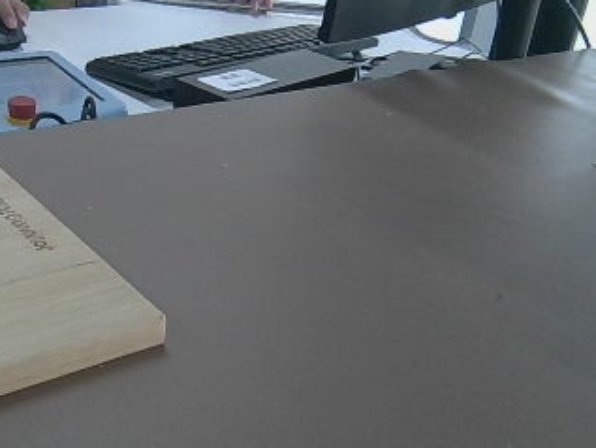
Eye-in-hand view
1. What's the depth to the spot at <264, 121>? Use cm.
75.9 cm.
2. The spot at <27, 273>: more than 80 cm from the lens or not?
Nope.
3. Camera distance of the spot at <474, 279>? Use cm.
55.3 cm.
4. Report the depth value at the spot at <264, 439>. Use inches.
15.1 in.
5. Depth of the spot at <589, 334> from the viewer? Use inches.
20.2 in.
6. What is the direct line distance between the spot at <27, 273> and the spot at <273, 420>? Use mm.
153 mm.
